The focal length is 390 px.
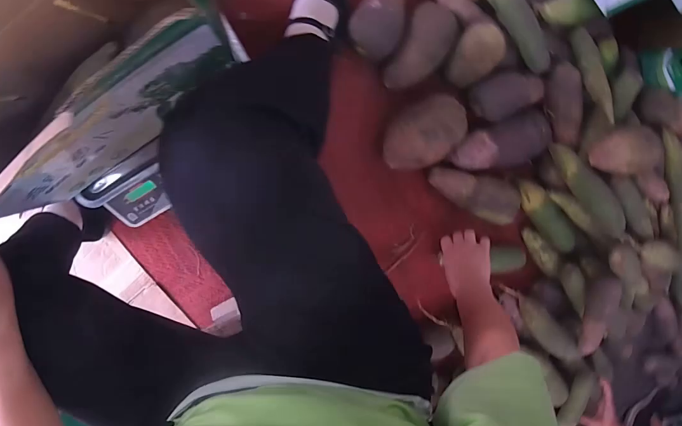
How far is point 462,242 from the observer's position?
2.058 ft

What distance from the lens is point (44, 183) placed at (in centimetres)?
37.1

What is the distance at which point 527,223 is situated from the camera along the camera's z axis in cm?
68.7

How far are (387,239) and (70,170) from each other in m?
0.511

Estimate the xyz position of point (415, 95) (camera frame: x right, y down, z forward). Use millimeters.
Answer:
(125, -185, 595)

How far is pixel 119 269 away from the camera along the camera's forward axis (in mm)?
666

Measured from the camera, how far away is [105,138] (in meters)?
0.387

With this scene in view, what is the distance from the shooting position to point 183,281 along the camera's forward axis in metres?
0.687

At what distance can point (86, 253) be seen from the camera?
2.153 feet

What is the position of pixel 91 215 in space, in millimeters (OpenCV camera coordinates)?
(-433, -5, 584)

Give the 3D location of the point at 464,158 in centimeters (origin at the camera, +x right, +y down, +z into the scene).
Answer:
(20.8, -9.2, 62.5)

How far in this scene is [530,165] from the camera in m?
0.692

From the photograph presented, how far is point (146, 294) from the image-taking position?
67.9cm
